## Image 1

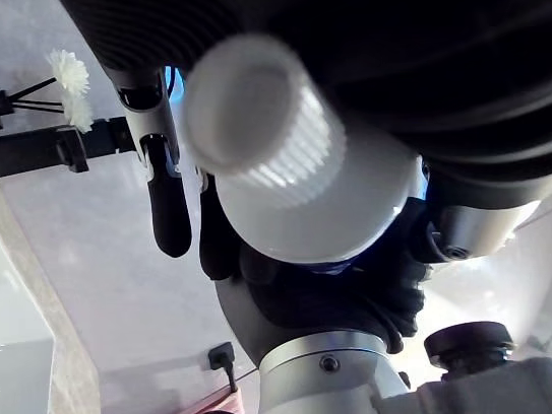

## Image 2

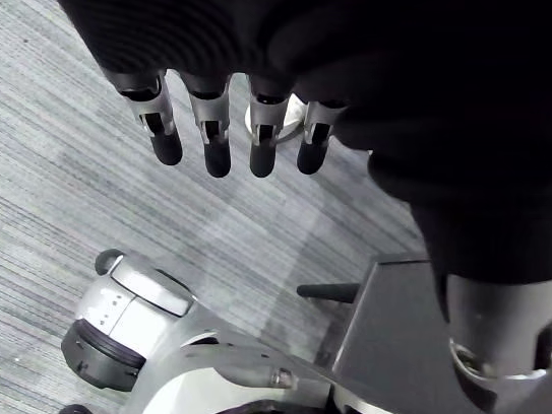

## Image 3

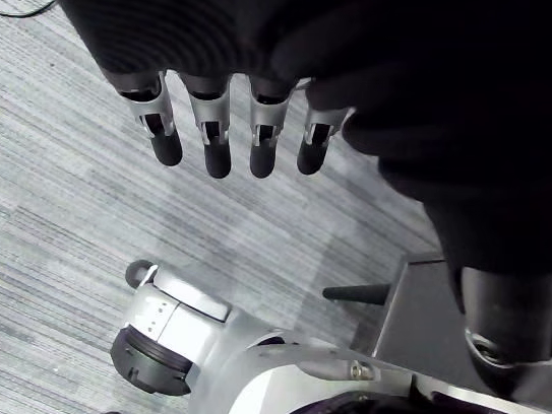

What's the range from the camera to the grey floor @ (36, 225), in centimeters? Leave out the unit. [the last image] 54.5
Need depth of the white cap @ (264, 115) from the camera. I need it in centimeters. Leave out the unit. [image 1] 4.6
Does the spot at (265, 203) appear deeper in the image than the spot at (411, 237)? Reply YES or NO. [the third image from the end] NO
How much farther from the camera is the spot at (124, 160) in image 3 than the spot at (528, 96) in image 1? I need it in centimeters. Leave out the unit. 55.6
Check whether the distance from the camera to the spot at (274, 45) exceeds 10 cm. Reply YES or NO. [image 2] NO
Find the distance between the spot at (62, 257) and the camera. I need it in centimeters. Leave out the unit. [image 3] 54.5
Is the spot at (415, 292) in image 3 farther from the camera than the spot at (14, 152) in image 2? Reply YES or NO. NO
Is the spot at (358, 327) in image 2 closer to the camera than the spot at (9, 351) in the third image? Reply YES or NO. YES
